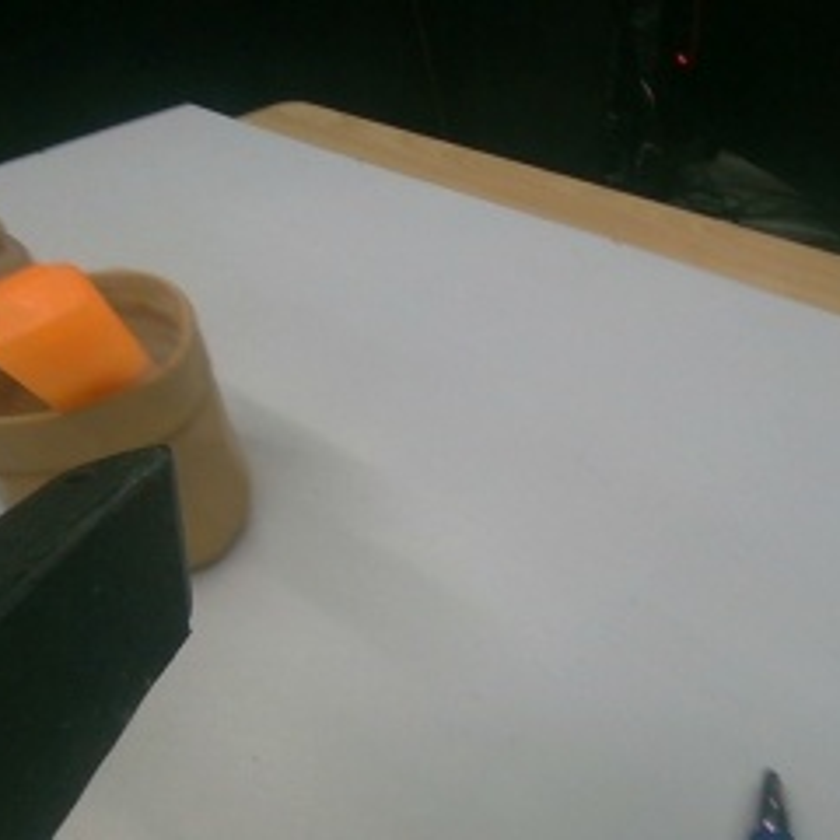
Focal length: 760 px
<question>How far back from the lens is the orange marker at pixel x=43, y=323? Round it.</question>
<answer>16 cm</answer>
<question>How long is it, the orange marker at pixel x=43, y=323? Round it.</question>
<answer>4 cm</answer>
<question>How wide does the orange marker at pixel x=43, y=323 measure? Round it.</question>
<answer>3 cm</answer>
